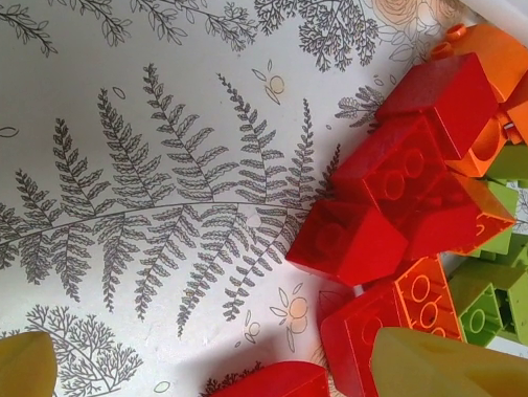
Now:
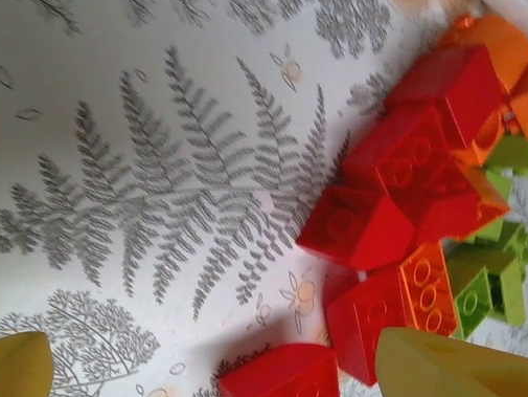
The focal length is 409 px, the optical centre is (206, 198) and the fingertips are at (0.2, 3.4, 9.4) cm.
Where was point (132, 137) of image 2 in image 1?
[110, 153]
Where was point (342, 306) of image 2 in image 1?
[335, 323]
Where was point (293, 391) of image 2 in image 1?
out of view
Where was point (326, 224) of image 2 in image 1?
[315, 238]
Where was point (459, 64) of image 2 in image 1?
[449, 74]
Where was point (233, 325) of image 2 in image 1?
[220, 342]
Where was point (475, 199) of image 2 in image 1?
[474, 211]
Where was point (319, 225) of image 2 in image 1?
[308, 240]
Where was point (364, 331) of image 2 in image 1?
[358, 350]
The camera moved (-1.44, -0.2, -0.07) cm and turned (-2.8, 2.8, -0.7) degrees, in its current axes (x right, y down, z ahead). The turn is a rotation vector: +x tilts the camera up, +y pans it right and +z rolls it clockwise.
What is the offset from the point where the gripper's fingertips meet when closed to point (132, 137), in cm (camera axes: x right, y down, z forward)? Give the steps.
Match in image 1: (110, 153)
Lens distortion: small
Corrected for the turn = (110, 153) rotated by (2.8, -2.8, 0.7) degrees = (89, 131)
Shift in x = 89 − 132 = -43 px
Pixels from centre = 89 − 206 = -117 px
Depth = (focal length × move right − pixels from centre × move ahead) / shift = (409 × (-1.44) − (-117) × (-0.07)) / (-43) = (-588.96 − 8.19) / (-43) = -597.15 / (-43) = 13.9 cm
Right of the camera = (x − centre x) × depth / focal length = (132 − 206) × 13.9 / 409 = -2.5 cm
Down from the camera = (y − centre y) × depth / focal length = (137 − 198) × 13.9 / 409 = -2.1 cm
From the fingertips = (right, down, depth) − fingertips = (-2.5, -2.1, 13.9) − (0.2, 3.4, 9.4) = (-2.7, -5.5, 4.5) cm
Is that point where the fingertips would close? no
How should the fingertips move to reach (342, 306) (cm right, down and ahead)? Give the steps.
Match in image 1: (335, 323)
Lens distortion: small
Corrected for the turn = (335, 323) rotated by (2.8, -2.8, 0.7) degrees = (310, 301)
Shift in x = 310 − 342 = -32 px
Pixels from centre = 310 − 206 = 104 px
Depth = (focal length × move right − pixels from centre × move ahead) / shift = (409 × (-1.44) − 104 × (-0.07)) / (-32) = (-588.96 − (-7.28)) / (-32) = -581.68 / (-32) = 18.2 cm
Right of the camera = (x − centre x) × depth / focal length = (342 − 206) × 18.2 / 409 = 6.1 cm
Down from the camera = (y − centre y) × depth / focal length = (306 − 198) × 18.2 / 409 = 4.8 cm
From the fingertips = (right, down, depth) − fingertips = (6.1, 4.8, 18.2) − (0.2, 3.4, 9.4) = (5.9, 1.4, 8.8) cm
Is that point where the fingertips would close? no
